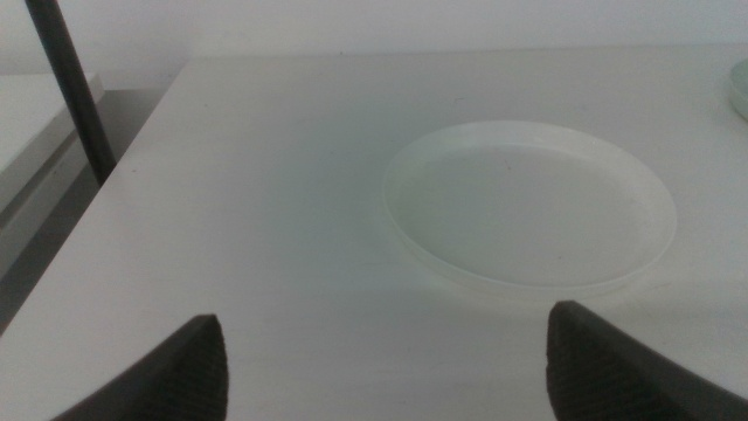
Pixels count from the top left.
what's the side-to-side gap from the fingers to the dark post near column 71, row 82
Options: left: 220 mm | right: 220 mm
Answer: left: 220 mm
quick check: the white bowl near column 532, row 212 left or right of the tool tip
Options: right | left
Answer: right
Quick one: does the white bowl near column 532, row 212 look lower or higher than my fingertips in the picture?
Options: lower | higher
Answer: higher
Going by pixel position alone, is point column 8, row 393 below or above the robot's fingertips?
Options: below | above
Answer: below
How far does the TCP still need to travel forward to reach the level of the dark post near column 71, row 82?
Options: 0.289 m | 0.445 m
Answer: 0.289 m
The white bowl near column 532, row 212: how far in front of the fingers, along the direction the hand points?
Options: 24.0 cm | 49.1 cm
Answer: 24.0 cm
